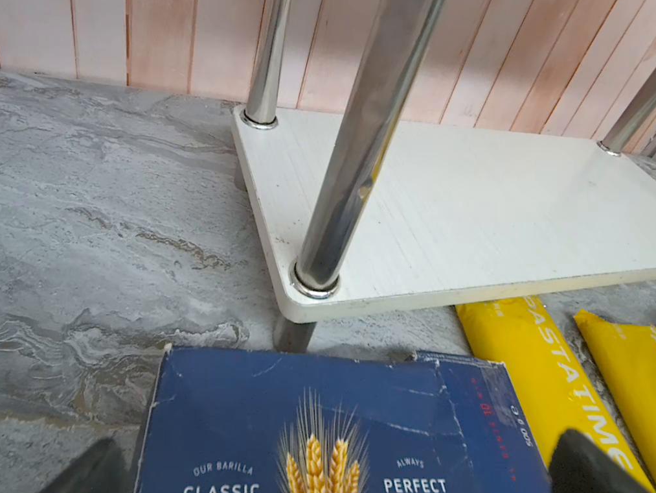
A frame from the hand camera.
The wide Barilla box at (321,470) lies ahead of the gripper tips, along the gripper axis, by 0.046 m.
